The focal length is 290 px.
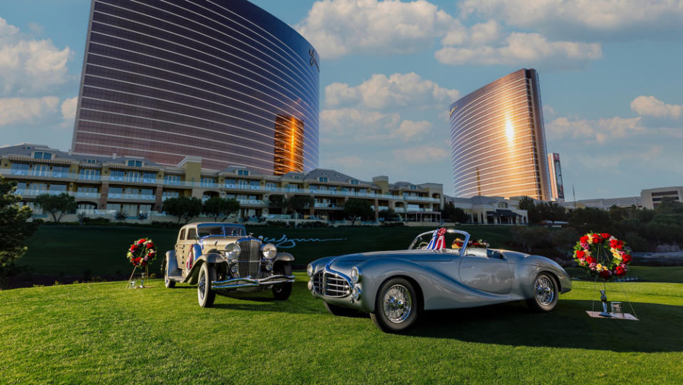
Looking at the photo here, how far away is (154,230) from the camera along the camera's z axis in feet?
116

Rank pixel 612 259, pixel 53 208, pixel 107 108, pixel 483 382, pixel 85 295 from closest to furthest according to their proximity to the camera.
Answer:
pixel 483 382 → pixel 612 259 → pixel 85 295 → pixel 53 208 → pixel 107 108

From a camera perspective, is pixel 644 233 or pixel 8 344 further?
pixel 644 233

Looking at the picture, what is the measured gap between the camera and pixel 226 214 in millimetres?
47625

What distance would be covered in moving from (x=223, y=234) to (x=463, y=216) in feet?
238

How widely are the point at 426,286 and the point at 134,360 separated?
13.5 feet

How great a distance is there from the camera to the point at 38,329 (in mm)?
4723

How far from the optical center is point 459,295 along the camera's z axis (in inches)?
198

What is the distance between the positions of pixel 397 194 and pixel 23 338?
231 ft

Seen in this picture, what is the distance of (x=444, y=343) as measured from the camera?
13.3ft

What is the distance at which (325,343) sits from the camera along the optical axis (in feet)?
13.3

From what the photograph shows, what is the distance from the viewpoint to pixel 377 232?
1615 inches

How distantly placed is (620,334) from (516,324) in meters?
1.33

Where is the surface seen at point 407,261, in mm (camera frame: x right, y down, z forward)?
(1085, 1138, 4875)

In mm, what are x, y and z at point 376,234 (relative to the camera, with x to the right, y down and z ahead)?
(4490, 5453, 37875)

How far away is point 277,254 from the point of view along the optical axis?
827 cm

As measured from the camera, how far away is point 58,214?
41156 millimetres

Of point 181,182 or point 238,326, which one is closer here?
point 238,326

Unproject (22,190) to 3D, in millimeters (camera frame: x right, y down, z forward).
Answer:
(-48440, -378, 44688)

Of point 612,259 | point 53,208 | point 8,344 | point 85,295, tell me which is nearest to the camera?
point 8,344

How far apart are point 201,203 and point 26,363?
4636 cm

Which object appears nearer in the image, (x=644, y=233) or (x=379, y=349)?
(x=379, y=349)

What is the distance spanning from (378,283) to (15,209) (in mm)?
18807
